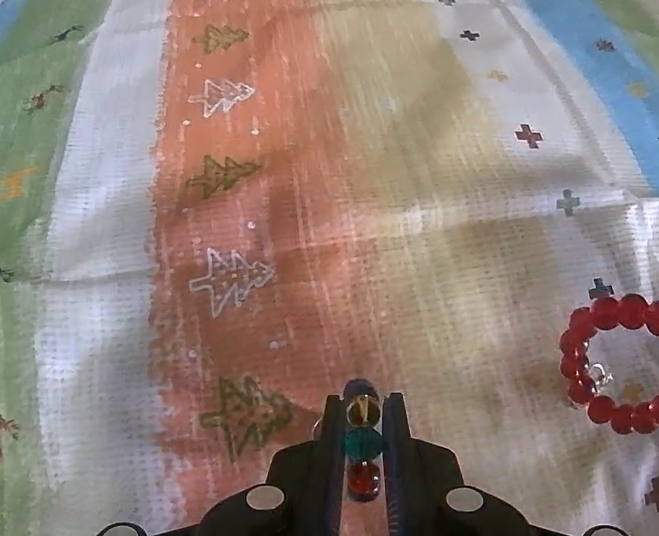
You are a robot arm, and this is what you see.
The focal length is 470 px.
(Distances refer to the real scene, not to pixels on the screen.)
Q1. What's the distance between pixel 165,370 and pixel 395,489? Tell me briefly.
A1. Best guess: 5.9 inches.

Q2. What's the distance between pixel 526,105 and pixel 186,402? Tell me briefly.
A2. Best guess: 10.9 inches.

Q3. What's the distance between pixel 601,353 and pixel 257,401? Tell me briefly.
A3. Best guess: 6.8 inches.

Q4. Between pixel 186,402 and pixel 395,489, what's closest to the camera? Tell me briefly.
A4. Pixel 395,489, I think.

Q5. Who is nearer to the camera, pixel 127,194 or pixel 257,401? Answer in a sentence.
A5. It looks like pixel 257,401 is nearer.

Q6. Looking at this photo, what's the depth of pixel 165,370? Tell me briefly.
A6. About 8.0 inches.

